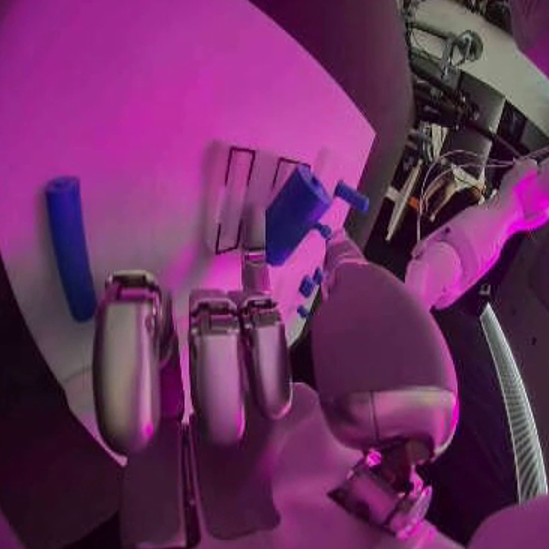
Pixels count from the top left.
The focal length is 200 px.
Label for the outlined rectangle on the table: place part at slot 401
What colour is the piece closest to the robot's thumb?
It is blue.
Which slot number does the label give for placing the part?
Slot 401
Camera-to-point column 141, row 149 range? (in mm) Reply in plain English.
Roughly 75 mm from the viewpoint.
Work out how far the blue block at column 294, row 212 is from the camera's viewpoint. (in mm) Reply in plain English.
Close to 132 mm.
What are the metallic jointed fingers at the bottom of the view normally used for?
Gripping and holding objects
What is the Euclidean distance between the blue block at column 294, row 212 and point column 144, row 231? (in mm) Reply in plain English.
About 92 mm.
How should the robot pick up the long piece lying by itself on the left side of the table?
Close the fingers gently around its middle, across its narrow width, and lift it straight up.
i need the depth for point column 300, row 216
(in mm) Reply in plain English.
That's 133 mm.
